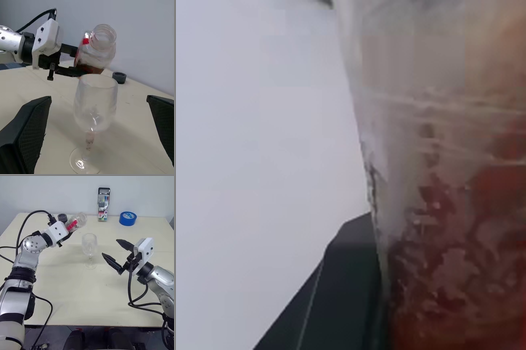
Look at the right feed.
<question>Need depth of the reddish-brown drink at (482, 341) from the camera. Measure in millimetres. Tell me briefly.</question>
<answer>Somewhere near 65mm.</answer>
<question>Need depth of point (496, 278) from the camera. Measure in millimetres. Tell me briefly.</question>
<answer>Somewhere near 61mm.</answer>
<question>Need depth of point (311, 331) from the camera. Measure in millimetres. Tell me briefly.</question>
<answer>Somewhere near 64mm.</answer>
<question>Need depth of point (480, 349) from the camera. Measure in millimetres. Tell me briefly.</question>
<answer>Somewhere near 65mm.</answer>
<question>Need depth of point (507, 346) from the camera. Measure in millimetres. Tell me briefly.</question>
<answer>Somewhere near 64mm.</answer>
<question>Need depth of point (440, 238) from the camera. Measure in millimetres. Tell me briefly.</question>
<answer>Somewhere near 61mm.</answer>
